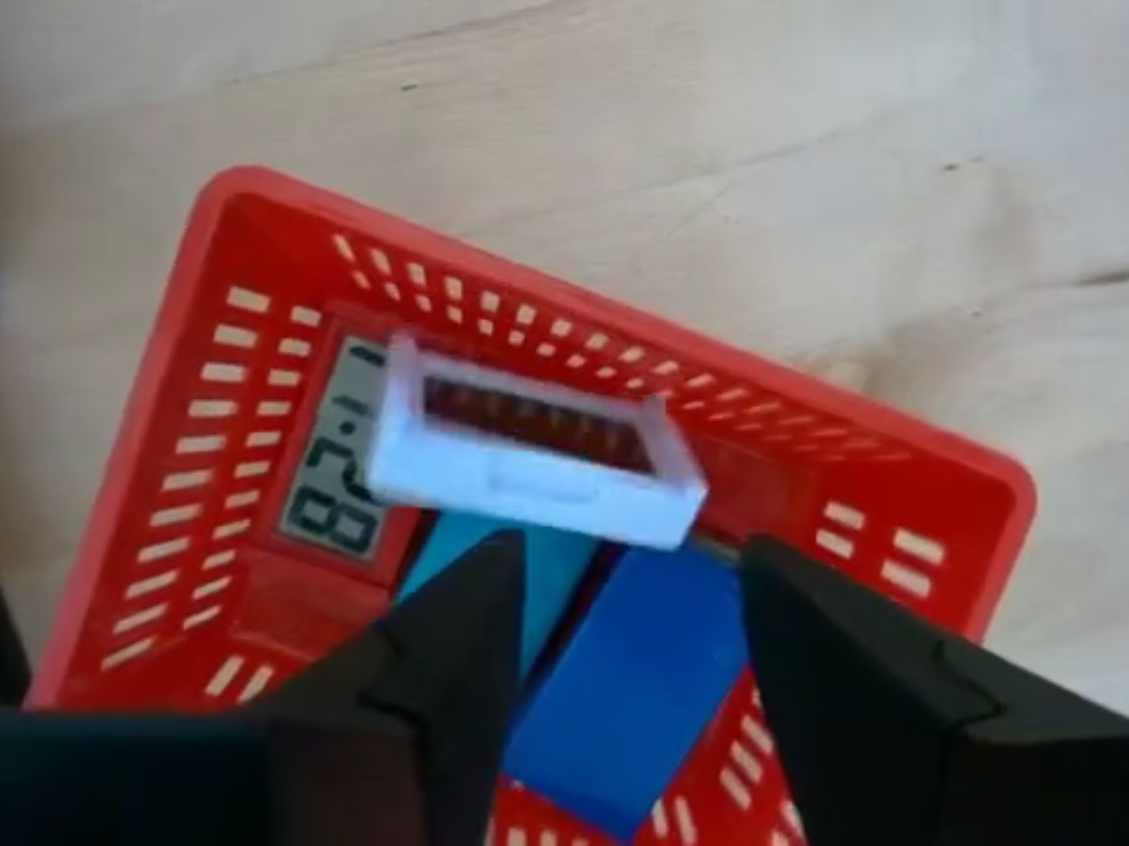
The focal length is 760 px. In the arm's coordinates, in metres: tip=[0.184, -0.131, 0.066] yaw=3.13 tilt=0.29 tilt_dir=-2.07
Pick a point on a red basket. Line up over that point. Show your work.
Red basket: at (250, 309)
Where the gripper would land: (589, 515)
Offset right in the image ≈ -0.063 m
Offset up in the image ≈ 0.039 m
Image right, in the arm's axes = (cos(yaw), sin(yaw)) = (cos(3.13), sin(3.13)) = (-1.000, 0.012)
Image up, in the arm's axes = (-sin(yaw), cos(yaw)) = (-0.012, -1.000)
Move = offset right × image right + offset up × image up = -0.063 × (-1.000, 0.012) + 0.039 × (-0.012, -1.000) = (0.063, -0.040) m
Target = tip + move = (0.184, -0.131) + (0.063, -0.040) = (0.247, -0.171) m
Length of the move = √(0.063² + (-0.040)²) = 0.075 m
Lined up before moving (within 0.02 m)? 0.075 ≥ 0.02, so no
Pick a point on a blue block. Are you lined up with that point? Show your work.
Blue block: at (629, 670)
Where the gripper would land: (589, 515)
Offset right in the image ≈ 0.010 m
Offset up in the image ≈ -0.035 m
Image right, in the arm's axes = (cos(yaw), sin(yaw)) = (cos(3.13), sin(3.13)) = (-1.000, 0.012)
Image up, in the arm's axes = (-sin(yaw), cos(yaw)) = (-0.012, -1.000)
Move = offset right × image right + offset up × image up = 0.010 × (-1.000, 0.012) + (-0.035) × (-0.012, -1.000) = (-0.010, 0.035) m
Target = tip + move = (0.184, -0.131) + (-0.010, 0.035) = (0.174, -0.096) m
Length of the move = √((-0.010)² + 0.035²) = 0.036 m
Lined up (within 0.02 m)? 0.036 ≥ 0.02, so no
